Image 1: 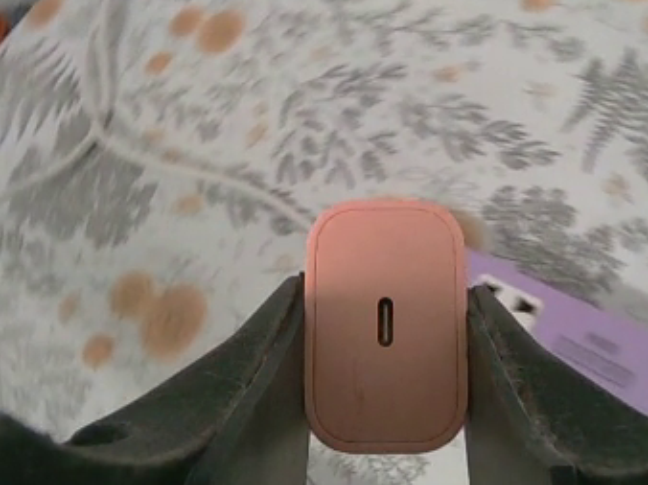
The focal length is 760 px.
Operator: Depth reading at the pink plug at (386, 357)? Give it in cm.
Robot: 12.7
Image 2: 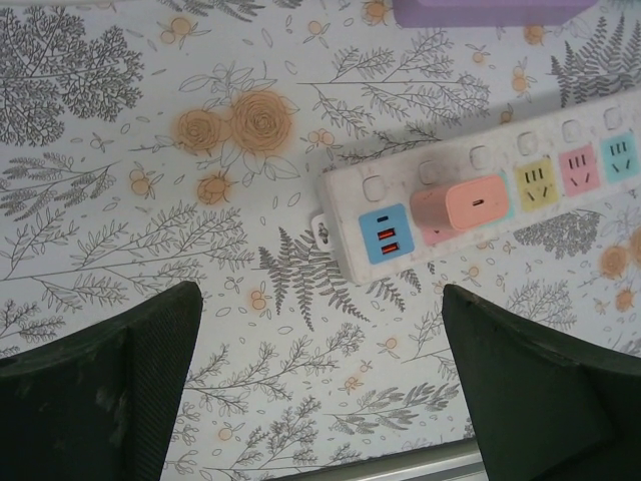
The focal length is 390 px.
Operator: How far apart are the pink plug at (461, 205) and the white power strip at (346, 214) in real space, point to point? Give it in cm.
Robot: 7.1
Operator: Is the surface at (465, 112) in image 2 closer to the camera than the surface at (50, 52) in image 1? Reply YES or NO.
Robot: YES
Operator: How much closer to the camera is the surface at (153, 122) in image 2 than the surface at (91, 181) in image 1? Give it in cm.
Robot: 30.3
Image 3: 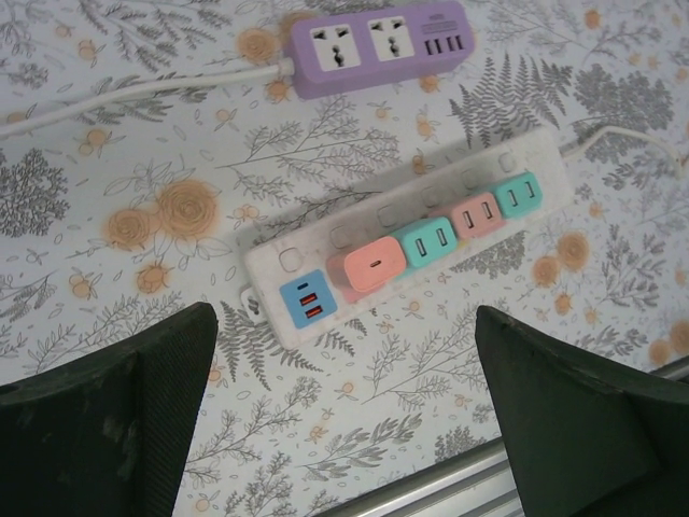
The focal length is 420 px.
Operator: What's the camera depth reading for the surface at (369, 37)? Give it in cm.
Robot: 33.1
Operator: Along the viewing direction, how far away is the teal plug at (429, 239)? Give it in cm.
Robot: 28.9
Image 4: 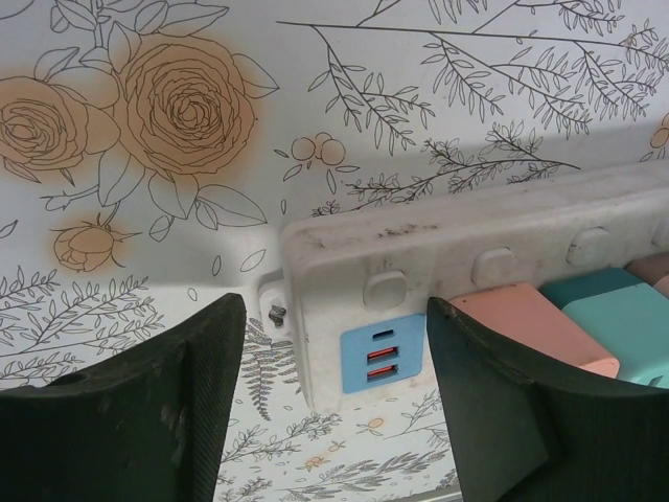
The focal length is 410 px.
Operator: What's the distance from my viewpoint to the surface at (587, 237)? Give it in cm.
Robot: 15.4
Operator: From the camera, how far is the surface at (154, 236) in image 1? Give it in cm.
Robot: 50.2
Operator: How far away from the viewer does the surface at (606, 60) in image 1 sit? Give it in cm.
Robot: 39.6
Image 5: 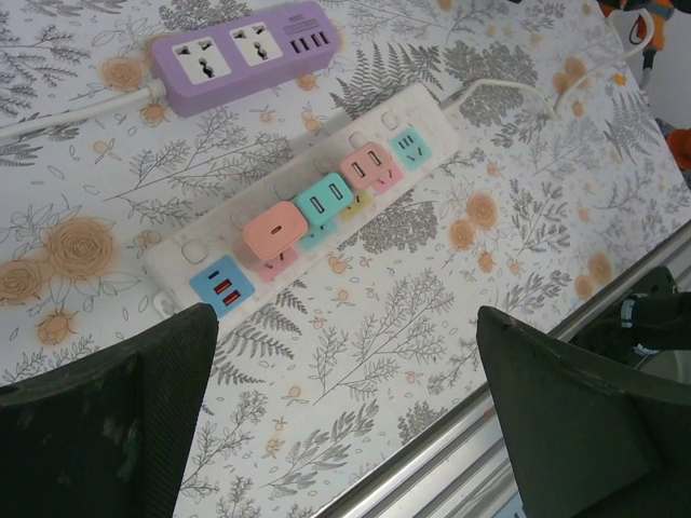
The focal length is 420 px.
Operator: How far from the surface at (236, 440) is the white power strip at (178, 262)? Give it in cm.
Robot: 13.8
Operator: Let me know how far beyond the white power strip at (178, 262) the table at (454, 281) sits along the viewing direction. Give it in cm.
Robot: 12.5
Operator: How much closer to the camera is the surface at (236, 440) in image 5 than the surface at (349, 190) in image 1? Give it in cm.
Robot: 13.2
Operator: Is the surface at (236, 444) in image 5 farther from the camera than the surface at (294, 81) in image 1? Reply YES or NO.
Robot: NO
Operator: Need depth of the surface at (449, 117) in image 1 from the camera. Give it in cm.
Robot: 43.0
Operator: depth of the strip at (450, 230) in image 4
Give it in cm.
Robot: 13.9
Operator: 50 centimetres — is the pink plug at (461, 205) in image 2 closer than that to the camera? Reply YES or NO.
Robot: YES
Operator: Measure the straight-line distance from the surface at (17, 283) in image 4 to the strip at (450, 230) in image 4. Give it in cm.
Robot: 14.7
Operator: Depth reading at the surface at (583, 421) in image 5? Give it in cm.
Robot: 8.2
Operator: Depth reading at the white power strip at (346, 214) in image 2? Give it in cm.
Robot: 25.5
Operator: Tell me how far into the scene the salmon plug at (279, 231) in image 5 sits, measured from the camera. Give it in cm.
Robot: 27.8
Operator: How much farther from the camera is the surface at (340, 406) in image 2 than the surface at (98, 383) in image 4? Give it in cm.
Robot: 22.4
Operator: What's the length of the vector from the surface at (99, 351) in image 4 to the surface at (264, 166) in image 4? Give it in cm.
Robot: 9.8
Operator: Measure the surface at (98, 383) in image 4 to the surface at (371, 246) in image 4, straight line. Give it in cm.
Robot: 8.6
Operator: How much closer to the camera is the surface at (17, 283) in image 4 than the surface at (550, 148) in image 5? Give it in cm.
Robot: 37.3
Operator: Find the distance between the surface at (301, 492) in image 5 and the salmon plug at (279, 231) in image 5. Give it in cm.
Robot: 20.2
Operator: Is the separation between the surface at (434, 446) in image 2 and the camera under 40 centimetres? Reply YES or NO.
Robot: YES
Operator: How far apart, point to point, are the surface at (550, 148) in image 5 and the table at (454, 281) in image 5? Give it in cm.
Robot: 23.1
